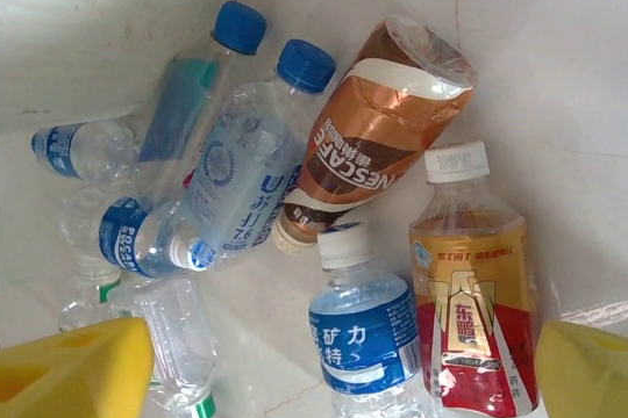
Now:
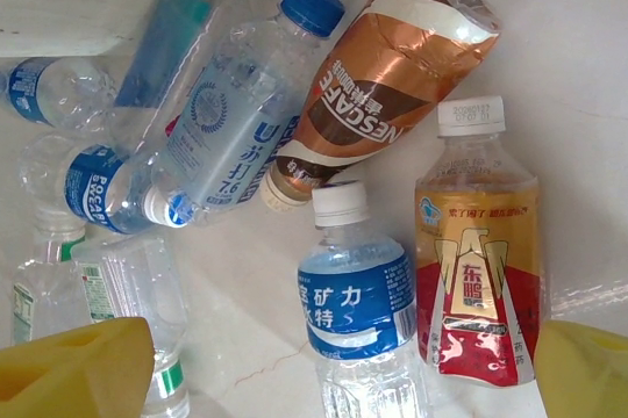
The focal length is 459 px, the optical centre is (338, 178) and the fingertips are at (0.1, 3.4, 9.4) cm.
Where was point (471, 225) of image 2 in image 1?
[459, 267]
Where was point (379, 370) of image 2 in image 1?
[388, 404]
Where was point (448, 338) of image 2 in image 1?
[447, 373]
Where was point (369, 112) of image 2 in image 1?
[359, 164]
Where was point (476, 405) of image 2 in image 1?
out of view
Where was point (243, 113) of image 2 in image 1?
[249, 168]
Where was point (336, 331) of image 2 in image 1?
[345, 368]
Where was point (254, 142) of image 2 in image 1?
[261, 193]
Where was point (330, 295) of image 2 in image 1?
[338, 334]
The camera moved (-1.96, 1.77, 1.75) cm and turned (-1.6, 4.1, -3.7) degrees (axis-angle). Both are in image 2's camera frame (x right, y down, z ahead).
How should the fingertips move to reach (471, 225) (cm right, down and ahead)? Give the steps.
Match in image 1: (459, 267)
Lens distortion: small
Without the rotation = (459, 267) rotated by (1.6, -4.1, 3.7) degrees = (419, 259)
Shift in x = 419 − 471 = -52 px
Pixels from centre = 419 − 338 = 81 px
Depth = (focal length × move right − pixels from centre × move ahead) ÷ shift = (459 × (-1.96) − 81 × 1.75) ÷ (-52) = (-899.64 − 141.75) ÷ (-52) = -1041.39 ÷ (-52) = 20.0 cm
Right of the camera = (x − centre x) × depth ÷ focal length = (471 − 338) × 20.0 ÷ 459 = 5.8 cm
Down from the camera = (y − centre y) × depth ÷ focal length = (225 − 178) × 20.0 ÷ 459 = 2.0 cm
From the fingertips = (right, down, depth) − fingertips = (5.8, 2.0, 20.0) − (0.1, 3.4, 9.4) = (5.7, -1.4, 10.6) cm
If I closed now, would that point be between the fingertips? no
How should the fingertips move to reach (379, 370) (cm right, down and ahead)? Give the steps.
Match in image 1: (388, 404)
Lens distortion: small
Without the rotation = (388, 404) rotated by (1.6, -4.1, 3.7) degrees = (341, 389)
Shift in x = 341 − 379 = -38 px
Pixels from centre = 341 − 338 = 3 px
Depth = (focal length × move right − pixels from centre × move ahead) ÷ shift = (459 × (-1.96) − 3 × 1.75) ÷ (-38) = (-899.64 − 5.25) ÷ (-38) = -904.89 ÷ (-38) = 23.8 cm
Right of the camera ≈ 2.2 cm
Down from the camera ≈ 10.1 cm
From the fingertips = (right, down, depth) − fingertips = (2.2, 10.1, 23.8) − (0.1, 3.4, 9.4) = (2.1, 6.7, 14.4) cm
If I closed now, would that point be between the fingertips? no
